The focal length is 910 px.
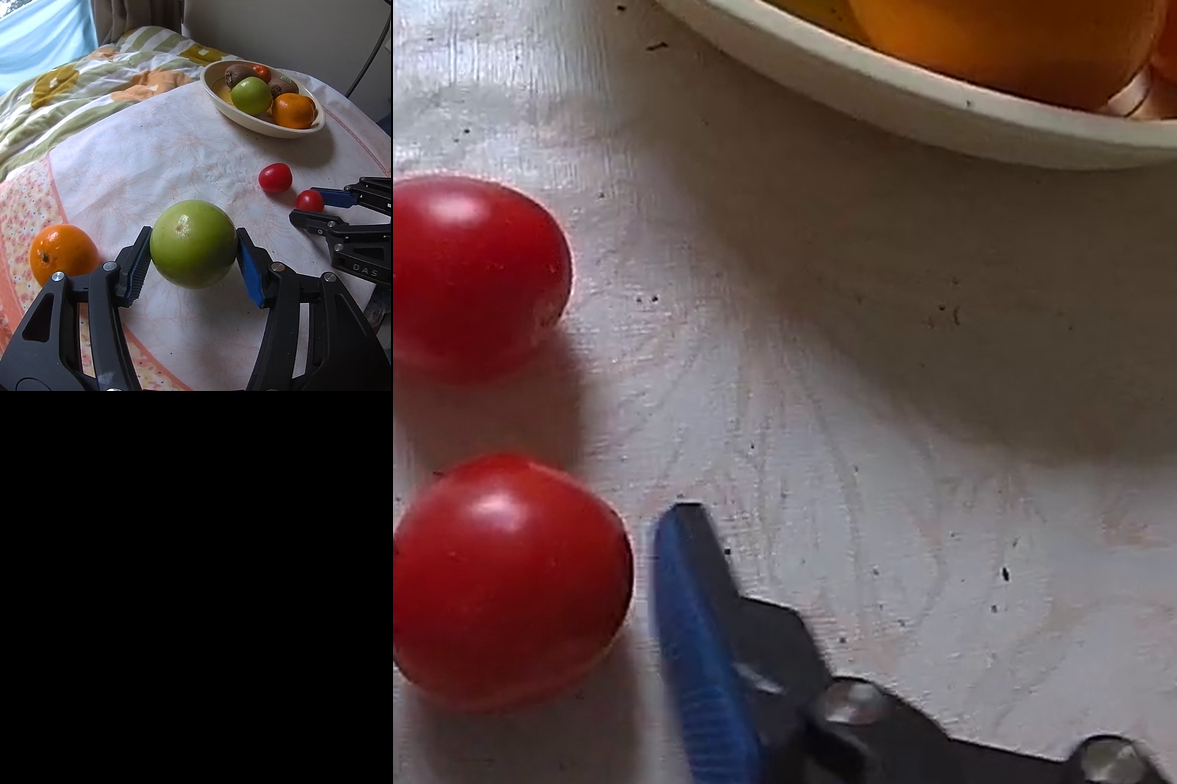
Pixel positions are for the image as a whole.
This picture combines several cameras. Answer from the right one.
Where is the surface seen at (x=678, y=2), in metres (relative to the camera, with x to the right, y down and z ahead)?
(-0.015, -0.062, 0.136)

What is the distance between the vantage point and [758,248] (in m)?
0.15

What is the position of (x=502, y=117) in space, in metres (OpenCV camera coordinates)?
(-0.049, -0.049, 0.151)

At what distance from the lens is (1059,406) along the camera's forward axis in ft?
0.49

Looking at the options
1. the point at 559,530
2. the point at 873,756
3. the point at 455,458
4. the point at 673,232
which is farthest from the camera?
the point at 673,232

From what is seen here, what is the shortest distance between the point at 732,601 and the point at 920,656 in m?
0.04

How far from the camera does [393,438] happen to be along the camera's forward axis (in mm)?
127

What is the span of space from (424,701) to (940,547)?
0.256ft

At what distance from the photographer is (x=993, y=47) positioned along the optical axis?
0.422ft

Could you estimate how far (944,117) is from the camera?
131mm

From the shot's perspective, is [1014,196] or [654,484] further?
[1014,196]

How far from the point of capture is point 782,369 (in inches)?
5.61

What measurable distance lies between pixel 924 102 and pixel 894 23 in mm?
18

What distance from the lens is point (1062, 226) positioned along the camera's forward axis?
0.16m

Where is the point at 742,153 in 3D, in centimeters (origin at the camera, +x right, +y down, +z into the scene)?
(-0.6, -4.1, 15.6)

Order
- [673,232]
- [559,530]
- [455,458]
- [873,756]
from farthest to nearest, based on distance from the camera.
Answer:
1. [673,232]
2. [455,458]
3. [559,530]
4. [873,756]

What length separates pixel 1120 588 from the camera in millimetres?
140

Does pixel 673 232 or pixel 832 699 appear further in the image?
pixel 673 232

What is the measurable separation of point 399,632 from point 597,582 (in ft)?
0.08

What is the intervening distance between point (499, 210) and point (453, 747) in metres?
0.07

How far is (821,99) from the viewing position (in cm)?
14.8

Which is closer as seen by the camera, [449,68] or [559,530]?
[559,530]

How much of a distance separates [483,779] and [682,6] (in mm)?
121
